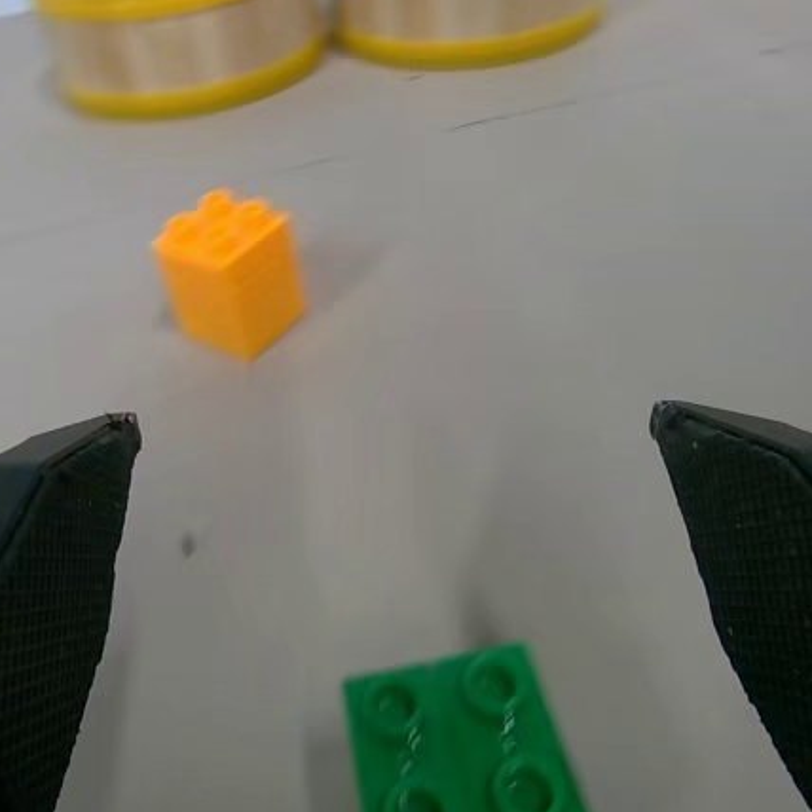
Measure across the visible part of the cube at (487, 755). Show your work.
Physical size ~ 2.9 cm
Edge pixels: (358, 775), (562, 744)
Size in the image = sqrt((562 - 358)**2 + (775 - 744)**2) = 206 px
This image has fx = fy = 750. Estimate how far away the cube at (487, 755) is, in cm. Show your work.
Depth = focal length * physical size / size in the image = 750 * 2.9 / 206 = 10.6 cm
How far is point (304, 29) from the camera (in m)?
0.379
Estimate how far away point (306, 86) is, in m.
0.384
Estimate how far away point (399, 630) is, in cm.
15.4
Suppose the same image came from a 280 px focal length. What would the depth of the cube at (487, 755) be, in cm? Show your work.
Depth = focal length * physical size / size in the image = 280 * 2.9 / 206 = 3.9 cm
